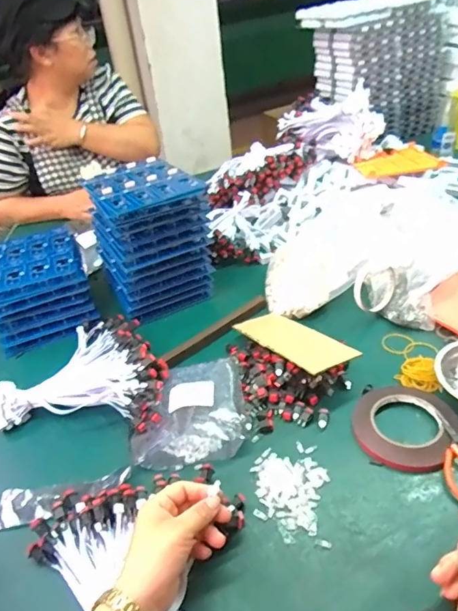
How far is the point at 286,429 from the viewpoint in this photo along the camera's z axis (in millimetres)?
590

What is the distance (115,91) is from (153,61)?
149.6 cm

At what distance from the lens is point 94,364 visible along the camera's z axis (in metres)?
0.708

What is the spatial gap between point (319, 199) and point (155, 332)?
0.554 meters

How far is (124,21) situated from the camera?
7.921 ft

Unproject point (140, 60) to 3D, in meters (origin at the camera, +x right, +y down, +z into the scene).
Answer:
(-0.505, -1.388, 2.589)

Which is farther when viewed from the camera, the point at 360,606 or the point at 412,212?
the point at 412,212

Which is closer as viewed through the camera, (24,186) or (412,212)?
(412,212)

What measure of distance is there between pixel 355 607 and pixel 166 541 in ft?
0.600

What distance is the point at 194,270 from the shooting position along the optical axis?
2.768 ft

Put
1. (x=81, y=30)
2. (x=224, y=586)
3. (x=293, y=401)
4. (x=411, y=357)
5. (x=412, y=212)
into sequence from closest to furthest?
(x=224, y=586) → (x=293, y=401) → (x=411, y=357) → (x=412, y=212) → (x=81, y=30)

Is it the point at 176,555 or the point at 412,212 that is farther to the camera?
the point at 412,212

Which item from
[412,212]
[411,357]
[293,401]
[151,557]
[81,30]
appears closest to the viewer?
[151,557]

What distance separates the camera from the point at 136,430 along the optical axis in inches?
23.39

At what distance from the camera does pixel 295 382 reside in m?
0.628

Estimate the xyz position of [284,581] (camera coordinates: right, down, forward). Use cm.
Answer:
(5.4, 27.1, 44.0)

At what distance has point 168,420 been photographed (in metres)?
0.592

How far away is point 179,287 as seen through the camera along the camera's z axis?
84.1 centimetres

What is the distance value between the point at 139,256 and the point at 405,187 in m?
0.660

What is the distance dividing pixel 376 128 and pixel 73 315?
0.839 meters

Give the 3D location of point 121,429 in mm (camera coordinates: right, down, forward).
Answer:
(-151, 173, 626)

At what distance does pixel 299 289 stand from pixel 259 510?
0.413 m

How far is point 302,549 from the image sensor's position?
46.2 cm
